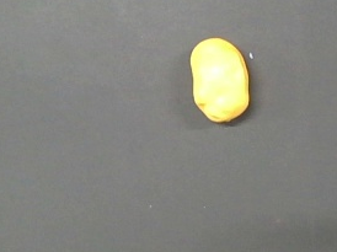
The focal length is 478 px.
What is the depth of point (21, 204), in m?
0.600
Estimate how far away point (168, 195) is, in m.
0.592
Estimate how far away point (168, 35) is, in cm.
56.3
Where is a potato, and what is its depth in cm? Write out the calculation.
Location: (222, 80)
Edges: (216, 37), (224, 124)
Span in the image = √((224 − 216)² + (124 − 37)²) = 87 px
Physical span ≈ 9.7 cm
Depth = focal length × physical span ÷ span in the image = 478 × 9.7 ÷ 87 = 53.3 cm
